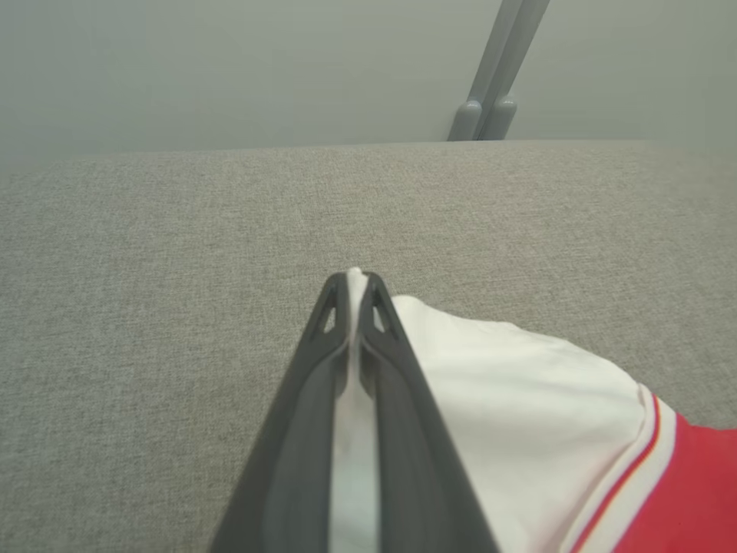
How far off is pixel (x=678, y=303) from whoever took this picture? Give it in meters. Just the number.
0.215
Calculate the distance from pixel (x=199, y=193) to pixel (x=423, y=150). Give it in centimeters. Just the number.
16.6
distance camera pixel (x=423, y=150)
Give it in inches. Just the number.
11.3
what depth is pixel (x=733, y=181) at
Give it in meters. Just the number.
0.311
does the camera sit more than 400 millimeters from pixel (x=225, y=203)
No
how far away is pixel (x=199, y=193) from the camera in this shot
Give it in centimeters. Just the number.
22.5
